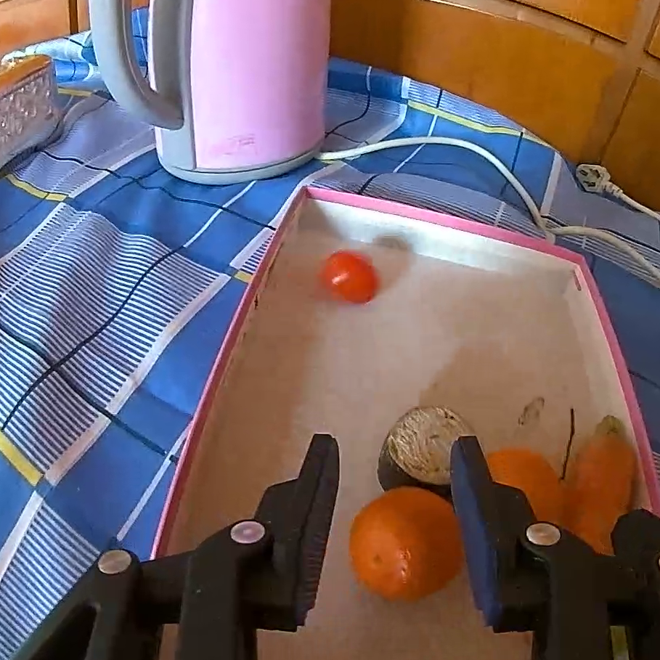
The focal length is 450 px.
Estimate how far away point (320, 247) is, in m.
0.255
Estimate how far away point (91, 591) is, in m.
0.054
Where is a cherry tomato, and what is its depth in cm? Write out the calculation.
Location: (349, 274)
Edges: (322, 267), (377, 285)
Size in the image = √((377 - 322)² + (285 - 267)²) = 58 px
True size ≈ 3.1 cm
Distance from the camera = focal length × true size / size in the image = 450 × 3.1 / 58 = 24.1 cm
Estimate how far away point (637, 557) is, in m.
0.068
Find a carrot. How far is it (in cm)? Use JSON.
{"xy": [599, 481], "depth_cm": 16.2}
